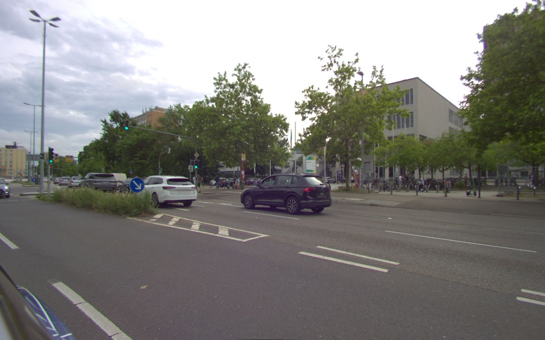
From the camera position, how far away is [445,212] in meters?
11.7

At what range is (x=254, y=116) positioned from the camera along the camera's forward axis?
31.8 m

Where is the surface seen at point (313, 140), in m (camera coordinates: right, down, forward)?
(3.20, -2.02, 20.24)

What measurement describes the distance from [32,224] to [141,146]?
6345 centimetres

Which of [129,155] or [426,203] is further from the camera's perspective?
[129,155]

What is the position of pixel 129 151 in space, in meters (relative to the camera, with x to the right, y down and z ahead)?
(-32.03, -3.91, 65.44)

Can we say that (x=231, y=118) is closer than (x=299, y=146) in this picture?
No

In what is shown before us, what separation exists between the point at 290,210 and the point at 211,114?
60.7ft

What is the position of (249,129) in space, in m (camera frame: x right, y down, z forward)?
(-1.87, -3.83, 27.83)

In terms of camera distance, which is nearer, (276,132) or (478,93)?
(478,93)

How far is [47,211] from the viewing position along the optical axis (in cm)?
1201

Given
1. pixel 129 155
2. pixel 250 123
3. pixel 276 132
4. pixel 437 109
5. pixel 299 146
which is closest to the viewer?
pixel 299 146

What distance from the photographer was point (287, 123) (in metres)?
31.0

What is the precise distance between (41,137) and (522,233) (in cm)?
3031

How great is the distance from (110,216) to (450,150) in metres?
33.0

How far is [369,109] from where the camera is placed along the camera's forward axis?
19.3 meters

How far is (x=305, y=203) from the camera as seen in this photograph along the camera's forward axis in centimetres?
1062

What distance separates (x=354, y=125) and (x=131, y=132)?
228 ft

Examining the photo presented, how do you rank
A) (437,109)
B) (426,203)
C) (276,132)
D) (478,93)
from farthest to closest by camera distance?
(437,109), (276,132), (478,93), (426,203)

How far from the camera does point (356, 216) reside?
10.7 meters

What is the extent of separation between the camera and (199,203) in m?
14.7

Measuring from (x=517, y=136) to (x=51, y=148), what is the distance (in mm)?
31768

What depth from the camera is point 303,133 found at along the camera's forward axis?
23.4m
